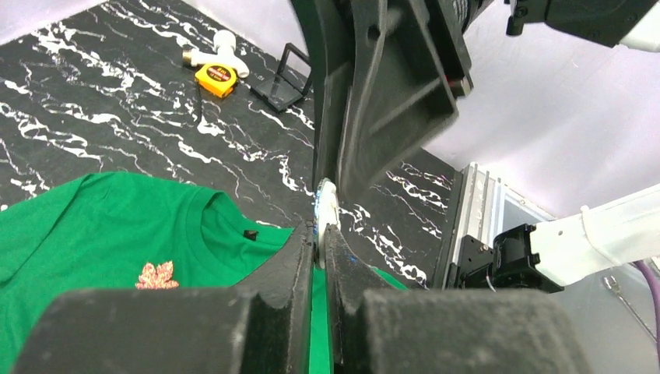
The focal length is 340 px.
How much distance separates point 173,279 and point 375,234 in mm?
290

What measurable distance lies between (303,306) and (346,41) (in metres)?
0.148

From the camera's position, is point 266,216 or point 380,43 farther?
point 266,216

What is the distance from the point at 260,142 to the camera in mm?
535

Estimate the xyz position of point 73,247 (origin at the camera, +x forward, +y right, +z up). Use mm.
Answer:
(358, -270, -62)

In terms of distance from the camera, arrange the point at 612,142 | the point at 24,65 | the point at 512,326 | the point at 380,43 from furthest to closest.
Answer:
the point at 612,142 → the point at 24,65 → the point at 380,43 → the point at 512,326

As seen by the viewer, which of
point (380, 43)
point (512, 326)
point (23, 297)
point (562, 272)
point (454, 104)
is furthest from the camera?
point (562, 272)

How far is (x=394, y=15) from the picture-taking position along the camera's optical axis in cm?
15.7

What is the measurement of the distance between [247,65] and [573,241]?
1.856 feet

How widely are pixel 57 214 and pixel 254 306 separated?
1.427ft

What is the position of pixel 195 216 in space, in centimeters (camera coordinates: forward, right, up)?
(41.9, -16.0, -3.2)

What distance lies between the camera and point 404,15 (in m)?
0.159

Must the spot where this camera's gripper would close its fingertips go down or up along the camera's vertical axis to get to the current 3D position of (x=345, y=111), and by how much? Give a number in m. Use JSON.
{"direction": "up", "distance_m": 0.059}

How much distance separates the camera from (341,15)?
175 mm

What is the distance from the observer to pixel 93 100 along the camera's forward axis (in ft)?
1.529

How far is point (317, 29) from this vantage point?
0.175 metres

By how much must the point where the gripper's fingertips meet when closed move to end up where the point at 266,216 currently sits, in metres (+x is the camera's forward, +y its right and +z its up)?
(0.319, -0.077, -0.018)

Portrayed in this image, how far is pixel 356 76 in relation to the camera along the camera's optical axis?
16.0 cm

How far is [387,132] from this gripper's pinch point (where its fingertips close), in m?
0.064

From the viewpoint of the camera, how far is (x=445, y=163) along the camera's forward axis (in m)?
0.682

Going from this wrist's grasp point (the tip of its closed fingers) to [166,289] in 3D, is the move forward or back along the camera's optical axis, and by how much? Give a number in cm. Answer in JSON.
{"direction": "back", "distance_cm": 11.5}

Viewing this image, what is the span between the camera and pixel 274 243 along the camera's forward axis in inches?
17.55

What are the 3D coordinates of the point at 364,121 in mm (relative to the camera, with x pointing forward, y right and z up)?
(163, 20, 33)

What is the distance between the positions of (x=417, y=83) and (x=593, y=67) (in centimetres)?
50.2

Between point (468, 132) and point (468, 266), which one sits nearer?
point (468, 266)

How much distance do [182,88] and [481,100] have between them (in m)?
0.515

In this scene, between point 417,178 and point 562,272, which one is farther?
point 417,178
